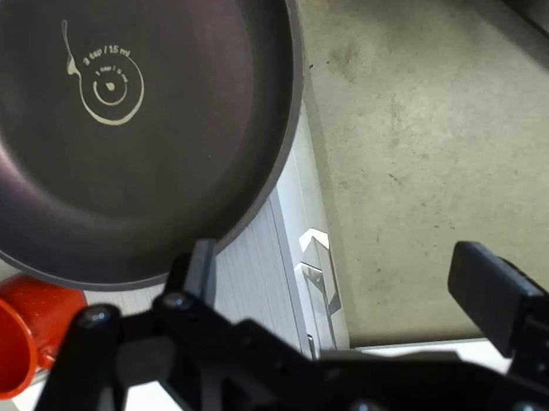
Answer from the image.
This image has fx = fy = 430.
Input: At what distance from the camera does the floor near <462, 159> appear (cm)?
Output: 122.2 centimeters
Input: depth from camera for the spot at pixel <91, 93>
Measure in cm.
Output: 34.4 centimeters
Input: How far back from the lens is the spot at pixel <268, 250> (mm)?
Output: 344 millimeters
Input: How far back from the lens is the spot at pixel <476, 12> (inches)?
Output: 44.9 inches
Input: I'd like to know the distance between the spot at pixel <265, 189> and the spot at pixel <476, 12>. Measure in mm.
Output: 1118 millimeters
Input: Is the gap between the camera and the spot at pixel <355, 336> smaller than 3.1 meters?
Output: yes
